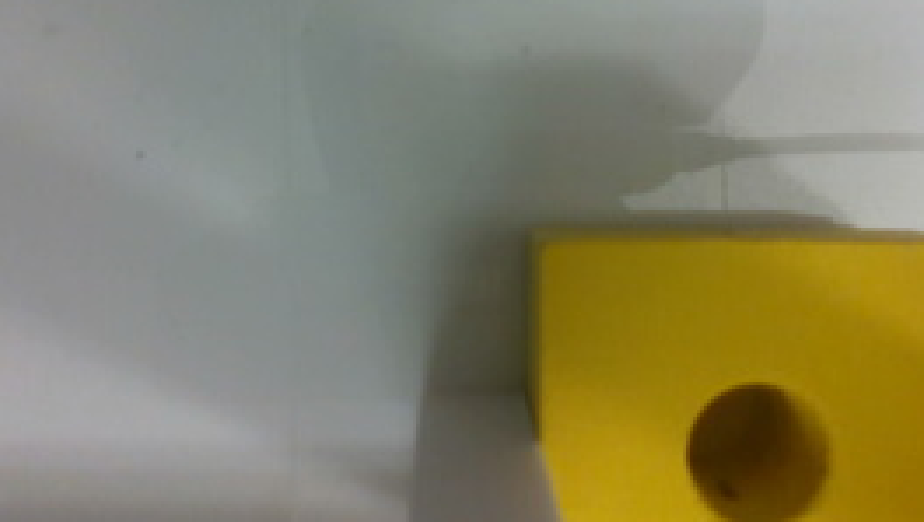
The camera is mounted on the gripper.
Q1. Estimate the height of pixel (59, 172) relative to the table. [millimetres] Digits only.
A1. 0

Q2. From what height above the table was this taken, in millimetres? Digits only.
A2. 152

